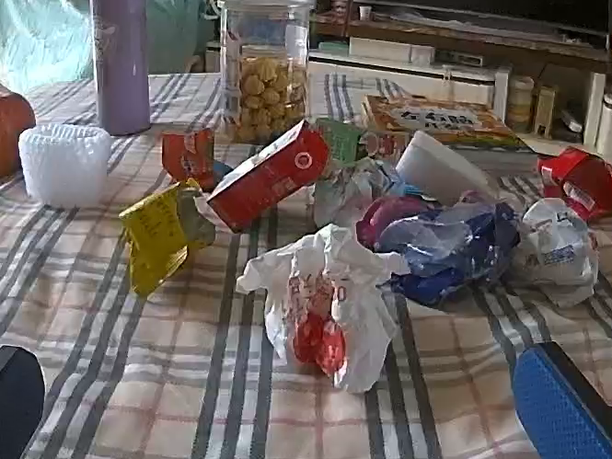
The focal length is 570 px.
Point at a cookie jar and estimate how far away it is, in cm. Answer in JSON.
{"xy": [266, 82], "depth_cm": 58.0}
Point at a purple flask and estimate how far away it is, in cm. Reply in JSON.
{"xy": [119, 45], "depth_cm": 58.0}
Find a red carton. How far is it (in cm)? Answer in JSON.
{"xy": [269, 176], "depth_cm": 39.3}
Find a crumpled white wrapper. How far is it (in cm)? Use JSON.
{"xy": [554, 252], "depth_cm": 32.5}
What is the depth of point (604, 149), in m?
1.737
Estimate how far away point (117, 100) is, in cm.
60.1
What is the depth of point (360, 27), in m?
2.006
